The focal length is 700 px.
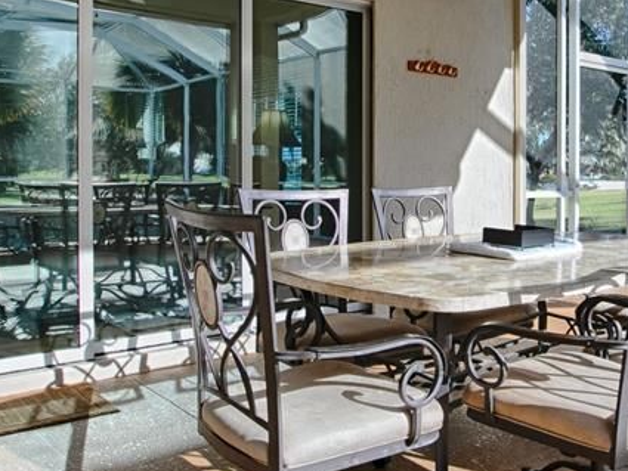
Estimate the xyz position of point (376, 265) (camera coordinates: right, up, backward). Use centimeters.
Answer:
(22, -10, -239)

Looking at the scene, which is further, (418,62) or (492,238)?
(418,62)

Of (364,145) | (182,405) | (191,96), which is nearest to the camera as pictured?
(182,405)

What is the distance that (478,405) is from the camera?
196 cm

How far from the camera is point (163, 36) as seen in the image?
14.0 ft

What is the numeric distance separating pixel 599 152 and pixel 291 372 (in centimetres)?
509

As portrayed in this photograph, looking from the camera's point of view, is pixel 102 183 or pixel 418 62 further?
pixel 418 62

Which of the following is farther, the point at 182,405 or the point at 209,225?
the point at 182,405

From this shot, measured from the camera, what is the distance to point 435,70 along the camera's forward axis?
527 centimetres

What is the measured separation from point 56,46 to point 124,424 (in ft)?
6.57

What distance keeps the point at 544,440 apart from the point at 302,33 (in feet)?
11.9

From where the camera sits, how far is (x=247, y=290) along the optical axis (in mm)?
4688

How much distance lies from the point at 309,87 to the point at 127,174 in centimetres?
137

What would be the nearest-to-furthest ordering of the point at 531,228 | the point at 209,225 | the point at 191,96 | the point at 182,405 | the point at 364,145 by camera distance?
the point at 209,225 < the point at 531,228 < the point at 182,405 < the point at 191,96 < the point at 364,145

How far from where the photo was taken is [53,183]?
401cm

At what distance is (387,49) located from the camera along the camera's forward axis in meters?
5.04

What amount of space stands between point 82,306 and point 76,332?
0.15 meters

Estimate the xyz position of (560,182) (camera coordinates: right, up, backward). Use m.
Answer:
(2.26, 0.49, -6.12)

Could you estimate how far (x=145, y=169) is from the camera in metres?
4.24

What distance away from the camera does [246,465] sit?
5.85ft

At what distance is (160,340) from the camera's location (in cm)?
439

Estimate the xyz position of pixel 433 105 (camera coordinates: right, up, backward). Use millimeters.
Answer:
(935, 1007, -5300)

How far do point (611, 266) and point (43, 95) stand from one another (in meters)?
3.05
